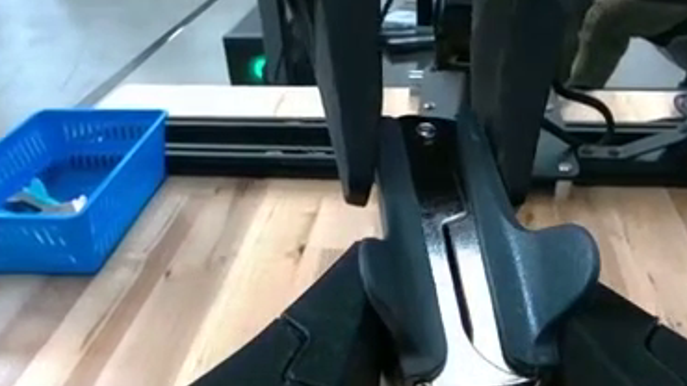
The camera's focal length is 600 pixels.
Operator: Say whether pixel column 353, row 294 sits closer to the lens than pixel column 298, row 227 does. Answer yes or no.
Robot: yes
Operator: What's the distance from my viewpoint to pixel column 290, row 321?
Robot: 7.7 centimetres
Operator: Depth reading at pixel column 36, row 385?
Robot: 34.2 centimetres
Operator: Do you think pixel column 145, row 130 or pixel column 405, row 355 is closer to the camera?
Robot: pixel column 405, row 355
